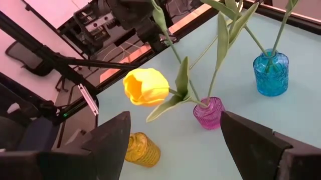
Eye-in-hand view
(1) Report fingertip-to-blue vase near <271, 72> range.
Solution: 12.2in
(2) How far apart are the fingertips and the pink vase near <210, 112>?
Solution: 10.2in
